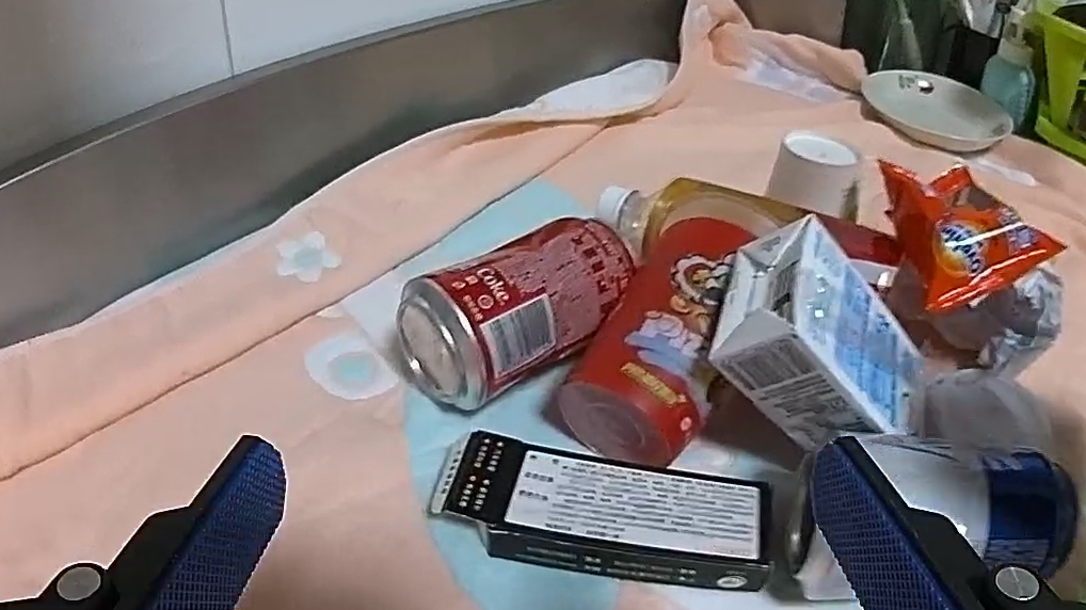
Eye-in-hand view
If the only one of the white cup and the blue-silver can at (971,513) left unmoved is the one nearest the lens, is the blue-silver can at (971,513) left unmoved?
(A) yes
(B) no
A
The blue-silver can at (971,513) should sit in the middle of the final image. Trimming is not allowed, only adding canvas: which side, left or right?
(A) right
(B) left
A
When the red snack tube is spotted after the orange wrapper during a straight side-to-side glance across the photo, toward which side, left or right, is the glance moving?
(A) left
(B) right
A
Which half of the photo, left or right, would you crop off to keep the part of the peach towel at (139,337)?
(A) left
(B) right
B
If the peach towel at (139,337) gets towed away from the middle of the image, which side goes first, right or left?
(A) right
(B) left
B
